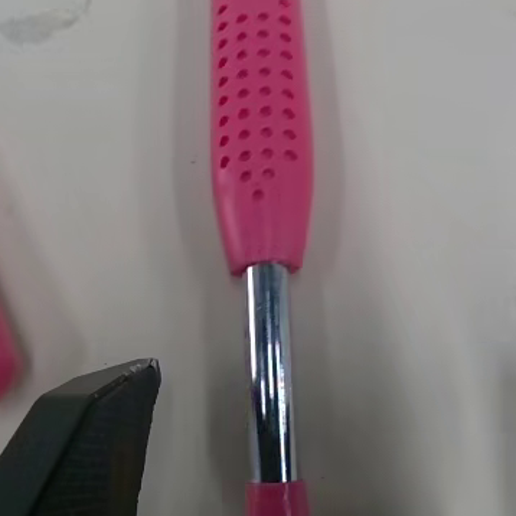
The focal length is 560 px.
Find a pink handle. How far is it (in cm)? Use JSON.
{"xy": [260, 105], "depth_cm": 11.2}
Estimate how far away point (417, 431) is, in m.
0.115
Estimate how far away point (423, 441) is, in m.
0.114
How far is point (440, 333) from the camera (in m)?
0.120
